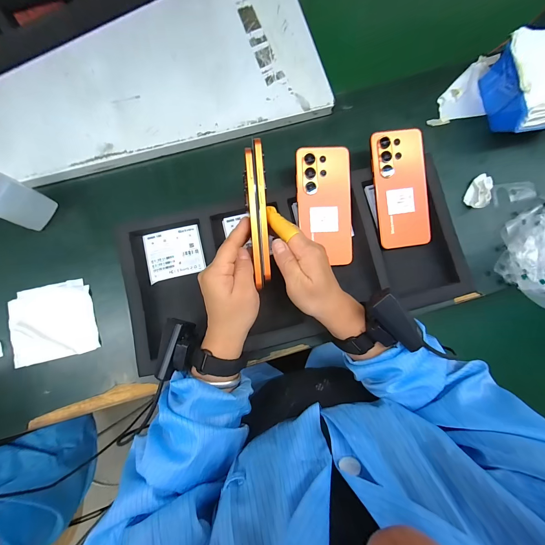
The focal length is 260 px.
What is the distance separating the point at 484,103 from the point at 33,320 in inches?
30.22

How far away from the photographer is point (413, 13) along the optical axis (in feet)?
3.148

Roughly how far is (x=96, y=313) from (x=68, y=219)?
5.91 inches

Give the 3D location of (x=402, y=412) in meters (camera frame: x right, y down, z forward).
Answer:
(0.139, 0.150, 0.280)

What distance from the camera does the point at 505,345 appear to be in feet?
2.399

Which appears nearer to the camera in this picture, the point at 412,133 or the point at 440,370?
the point at 440,370

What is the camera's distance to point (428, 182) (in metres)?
0.390

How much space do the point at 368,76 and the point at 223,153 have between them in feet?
3.799

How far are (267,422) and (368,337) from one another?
6.81 inches

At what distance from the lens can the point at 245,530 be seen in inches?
7.87

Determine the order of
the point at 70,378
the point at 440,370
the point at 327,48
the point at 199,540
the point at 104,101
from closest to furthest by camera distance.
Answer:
the point at 199,540, the point at 440,370, the point at 70,378, the point at 104,101, the point at 327,48

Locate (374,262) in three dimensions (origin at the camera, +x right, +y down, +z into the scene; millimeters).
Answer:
(144, -13, 376)

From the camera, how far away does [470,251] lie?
0.423 m

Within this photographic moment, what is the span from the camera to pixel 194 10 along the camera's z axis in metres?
0.424

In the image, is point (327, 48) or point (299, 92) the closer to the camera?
point (299, 92)

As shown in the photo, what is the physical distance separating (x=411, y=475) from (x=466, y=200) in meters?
0.397

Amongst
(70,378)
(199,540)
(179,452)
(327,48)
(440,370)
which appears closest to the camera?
(199,540)

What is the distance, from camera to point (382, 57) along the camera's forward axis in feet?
3.655

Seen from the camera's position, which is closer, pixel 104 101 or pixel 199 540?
pixel 199 540

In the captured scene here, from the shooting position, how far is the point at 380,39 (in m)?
1.077

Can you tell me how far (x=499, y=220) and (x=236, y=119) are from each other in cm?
43.7

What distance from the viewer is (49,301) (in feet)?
1.210

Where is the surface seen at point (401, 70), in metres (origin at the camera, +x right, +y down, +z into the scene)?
(0.517, -0.813, 1.080)
